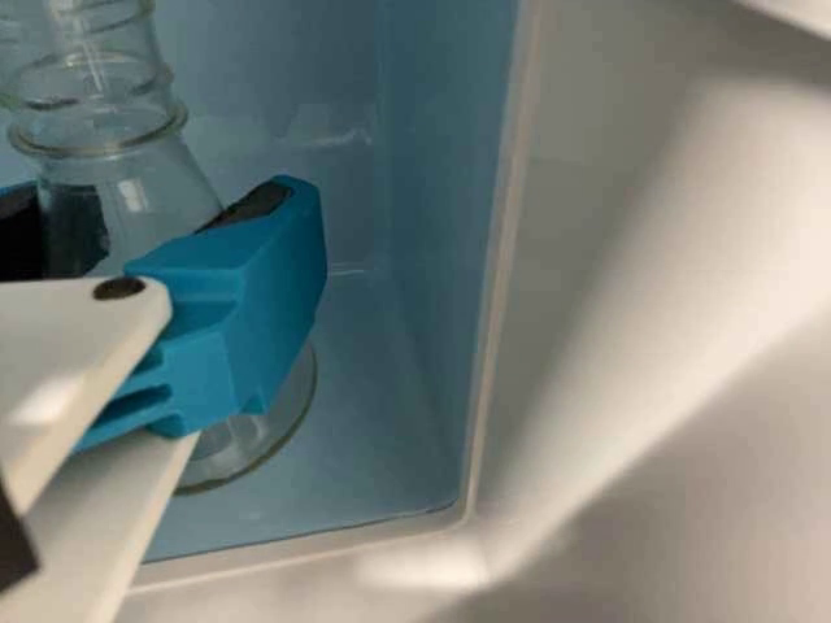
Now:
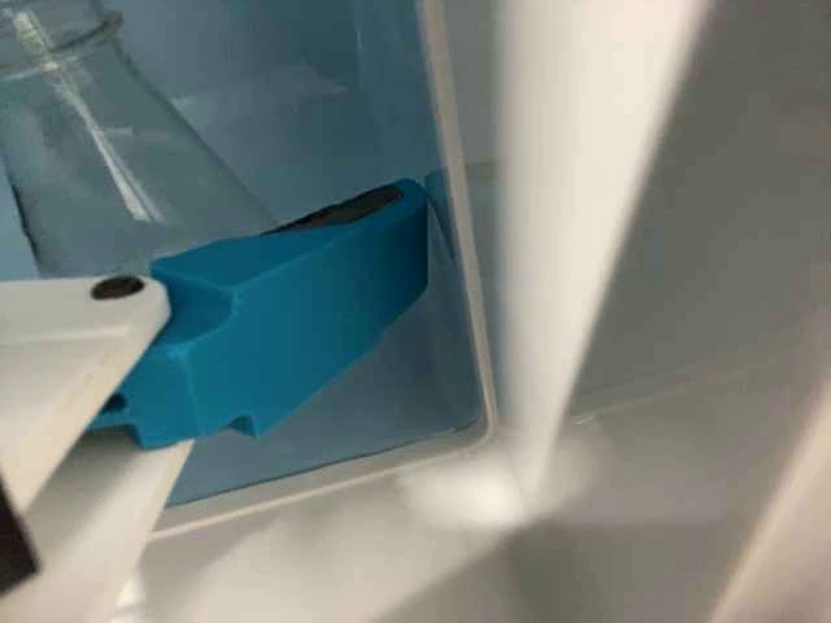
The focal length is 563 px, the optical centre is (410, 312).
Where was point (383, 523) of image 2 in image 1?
[356, 593]
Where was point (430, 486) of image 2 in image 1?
[402, 559]
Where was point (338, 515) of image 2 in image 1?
[312, 580]
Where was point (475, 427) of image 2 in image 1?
[450, 511]
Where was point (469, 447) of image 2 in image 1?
[441, 525]
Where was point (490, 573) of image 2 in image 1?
out of view
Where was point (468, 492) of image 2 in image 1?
[437, 570]
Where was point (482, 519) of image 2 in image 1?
[449, 598]
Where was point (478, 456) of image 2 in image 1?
[449, 535]
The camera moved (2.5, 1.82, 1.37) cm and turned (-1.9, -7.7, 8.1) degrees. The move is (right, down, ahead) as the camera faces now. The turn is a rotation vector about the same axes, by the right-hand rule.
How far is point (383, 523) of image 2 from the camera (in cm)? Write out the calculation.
Match in image 1: (356, 593)
Lens distortion: small
Without the rotation = (356, 593) rotated by (1.9, 7.7, -8.1) degrees = (470, 570)
Disparity in x = 470 − 383 = 87 px
Pixels from centre = 470 − 410 = 60 px
Depth = (focal length × move right − pixels from centre × move ahead) ÷ disparity = (563 × 2.5 − 60 × 1.37) ÷ 87 = (1407.5 − 82.2) ÷ 87 = 1325.3 ÷ 87 = 15.2 cm
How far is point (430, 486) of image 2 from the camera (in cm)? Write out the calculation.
Match in image 1: (402, 559)
Lens distortion: small
Without the rotation = (402, 559) rotated by (1.9, 7.7, -8.1) degrees = (511, 533)
Disparity in x = 511 − 430 = 81 px
Pixels from centre = 511 − 410 = 101 px
Depth = (focal length × move right − pixels from centre × move ahead) ÷ disparity = (563 × 2.5 − 101 × 1.37) ÷ 81 = (1407.5 − 138.37) ÷ 81 = 1269.13 ÷ 81 = 15.7 cm
